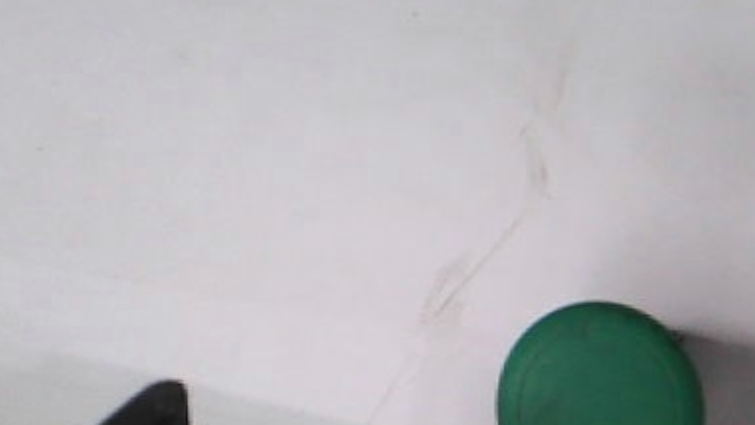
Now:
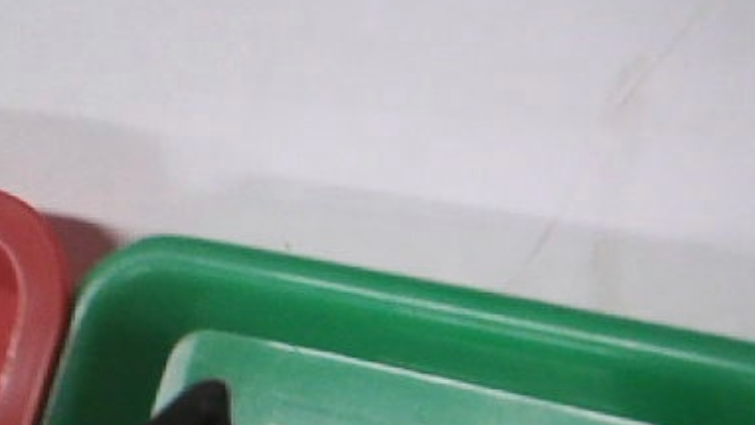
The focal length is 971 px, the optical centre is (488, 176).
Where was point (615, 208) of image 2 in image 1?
[426, 422]
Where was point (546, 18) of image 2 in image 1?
[371, 209]
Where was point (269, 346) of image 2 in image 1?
out of view
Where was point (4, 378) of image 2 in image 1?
out of view
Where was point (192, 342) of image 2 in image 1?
out of view
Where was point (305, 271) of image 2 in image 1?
out of view
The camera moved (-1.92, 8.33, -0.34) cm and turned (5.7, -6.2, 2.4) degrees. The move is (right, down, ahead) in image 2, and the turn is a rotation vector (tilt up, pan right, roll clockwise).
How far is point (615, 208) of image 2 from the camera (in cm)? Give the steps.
In image 1: (426, 422)
Lens distortion: small
Without the rotation = (426, 422) rotated by (-5.7, 6.2, -2.4) degrees = (544, 528)
Disparity in y = 528 - 208 = 320 px
Pixels from centre = 528 - 176 = 352 px
Depth = (focal length * move down - pixels from centre * move ahead) / disparity = (971 * 8.33 - 352 * (-0.34)) / 320 = (8088.43 - (-119.68)) / 320 = 8208.11 / 320 = 25.7 cm
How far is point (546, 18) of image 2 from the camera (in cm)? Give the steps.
In image 1: (371, 209)
Lens distortion: small
Without the rotation = (371, 209) rotated by (-5.7, 6.2, -2.4) degrees = (480, 309)
Disparity in y = 309 - 18 = 291 px
Pixels from centre = 309 - 176 = 133 px
Depth = (focal length * move down - pixels from centre * move ahead) / disparity = (971 * 8.33 - 133 * (-0.34)) / 291 = (8088.43 - (-45.22)) / 291 = 8133.65 / 291 = 28.0 cm
